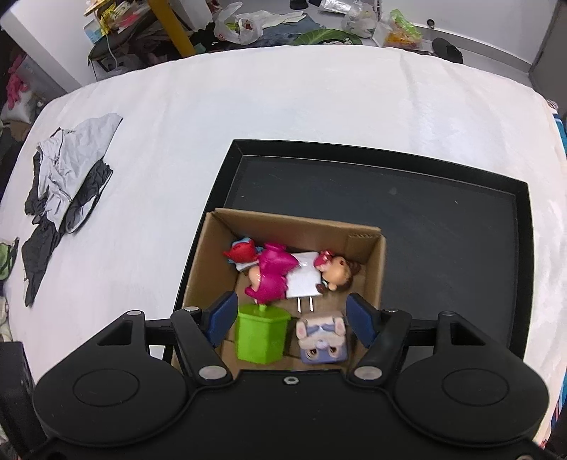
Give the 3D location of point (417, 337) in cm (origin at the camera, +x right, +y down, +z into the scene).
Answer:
(4.6, 3.8, 8.3)

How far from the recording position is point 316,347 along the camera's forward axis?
0.737ft

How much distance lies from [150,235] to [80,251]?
205 millimetres

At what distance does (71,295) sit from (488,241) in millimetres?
698

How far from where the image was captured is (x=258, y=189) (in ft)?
1.148

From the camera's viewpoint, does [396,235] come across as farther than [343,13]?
No

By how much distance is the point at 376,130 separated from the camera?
0.345 m

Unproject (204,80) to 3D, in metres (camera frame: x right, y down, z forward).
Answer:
(-0.180, -0.322, 0.464)

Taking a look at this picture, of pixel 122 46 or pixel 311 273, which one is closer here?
pixel 311 273

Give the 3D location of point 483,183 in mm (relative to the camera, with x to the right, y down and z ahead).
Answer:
(256, -67, 278)

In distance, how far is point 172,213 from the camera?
0.369 metres

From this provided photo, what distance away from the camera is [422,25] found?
2.950ft

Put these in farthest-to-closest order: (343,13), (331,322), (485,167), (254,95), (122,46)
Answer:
(343,13) > (122,46) > (254,95) > (485,167) > (331,322)

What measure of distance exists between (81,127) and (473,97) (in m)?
0.877

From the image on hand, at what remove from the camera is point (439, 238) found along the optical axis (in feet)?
0.920

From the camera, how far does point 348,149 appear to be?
0.310 m

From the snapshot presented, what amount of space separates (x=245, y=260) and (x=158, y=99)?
0.473 meters

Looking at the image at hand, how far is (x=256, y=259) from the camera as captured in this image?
26.7 cm

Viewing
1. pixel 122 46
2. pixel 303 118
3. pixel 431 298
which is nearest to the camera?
pixel 431 298

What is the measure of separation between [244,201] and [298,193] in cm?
7.4

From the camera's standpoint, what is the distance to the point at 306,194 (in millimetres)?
333

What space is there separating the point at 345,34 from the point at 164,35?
3.398 feet
